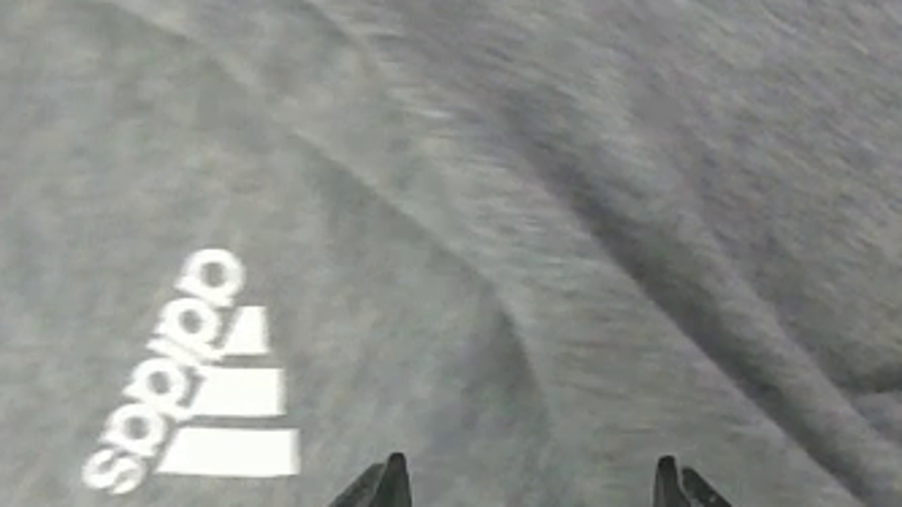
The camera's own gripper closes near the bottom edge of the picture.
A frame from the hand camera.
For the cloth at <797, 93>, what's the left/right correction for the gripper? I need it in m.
0.048 metres to the right
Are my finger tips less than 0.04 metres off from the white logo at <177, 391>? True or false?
false
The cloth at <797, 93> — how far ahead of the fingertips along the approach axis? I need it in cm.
7.6 centimetres
